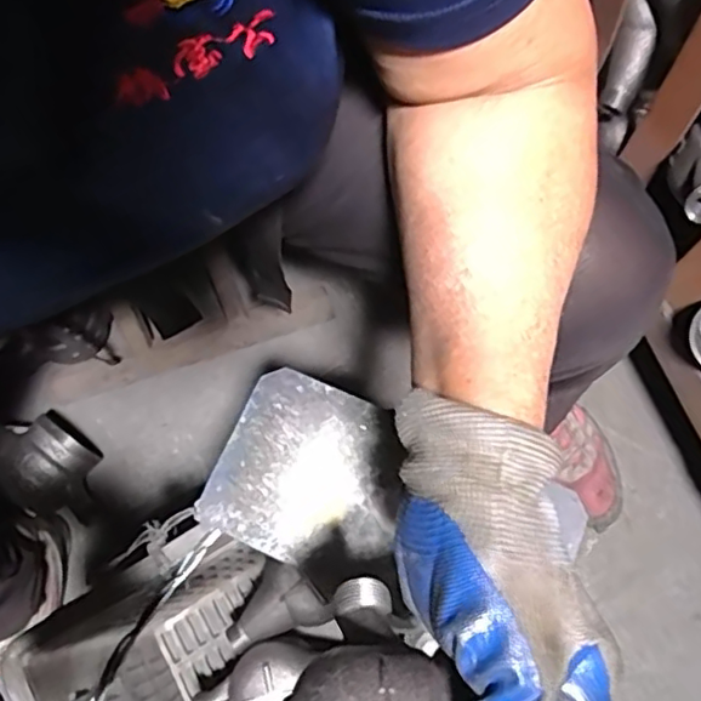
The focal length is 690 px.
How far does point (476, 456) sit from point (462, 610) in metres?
0.053

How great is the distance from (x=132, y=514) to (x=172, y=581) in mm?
312

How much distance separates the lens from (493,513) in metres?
0.243

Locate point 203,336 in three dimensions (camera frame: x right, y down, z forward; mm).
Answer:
(-162, -16, 759)

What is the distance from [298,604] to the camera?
61.5cm

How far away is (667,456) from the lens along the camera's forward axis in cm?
72.7

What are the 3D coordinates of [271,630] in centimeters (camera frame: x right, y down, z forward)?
(-7.1, 24.7, 62.1)

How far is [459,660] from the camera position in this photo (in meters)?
0.230

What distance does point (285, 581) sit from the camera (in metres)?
0.619

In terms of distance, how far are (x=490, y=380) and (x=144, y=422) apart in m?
0.574

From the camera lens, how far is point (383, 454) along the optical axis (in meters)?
0.475

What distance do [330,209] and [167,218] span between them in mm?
136

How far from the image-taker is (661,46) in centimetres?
54.0

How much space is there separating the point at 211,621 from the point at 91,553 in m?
0.147

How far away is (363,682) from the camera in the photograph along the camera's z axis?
24.8 centimetres

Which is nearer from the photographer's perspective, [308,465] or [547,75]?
[547,75]

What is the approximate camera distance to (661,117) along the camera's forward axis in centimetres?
53.4

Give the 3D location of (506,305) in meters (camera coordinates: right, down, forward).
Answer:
(0.061, -0.018, 0.276)

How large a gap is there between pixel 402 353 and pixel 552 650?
555mm

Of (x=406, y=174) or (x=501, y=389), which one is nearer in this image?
(x=501, y=389)

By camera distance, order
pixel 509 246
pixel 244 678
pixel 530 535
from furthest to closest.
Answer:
pixel 244 678, pixel 509 246, pixel 530 535

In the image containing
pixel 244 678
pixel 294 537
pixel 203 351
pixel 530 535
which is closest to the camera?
pixel 530 535
